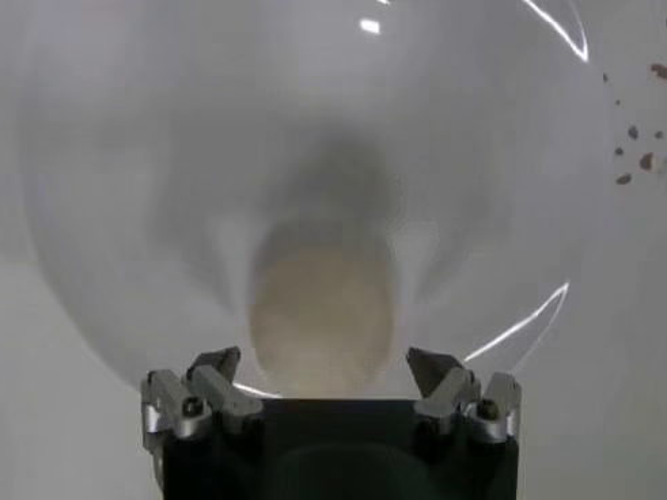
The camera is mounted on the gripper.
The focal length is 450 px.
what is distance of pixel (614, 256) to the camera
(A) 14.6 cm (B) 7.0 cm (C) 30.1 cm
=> C
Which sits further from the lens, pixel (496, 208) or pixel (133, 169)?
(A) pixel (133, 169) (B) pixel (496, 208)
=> B
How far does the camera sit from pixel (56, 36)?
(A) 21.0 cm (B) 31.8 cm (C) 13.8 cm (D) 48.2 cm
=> A
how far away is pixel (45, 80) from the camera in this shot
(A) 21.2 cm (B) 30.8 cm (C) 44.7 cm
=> A
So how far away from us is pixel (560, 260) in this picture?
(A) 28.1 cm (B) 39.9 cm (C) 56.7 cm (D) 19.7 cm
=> A
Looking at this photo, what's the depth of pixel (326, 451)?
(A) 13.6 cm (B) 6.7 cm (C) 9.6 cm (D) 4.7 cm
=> A
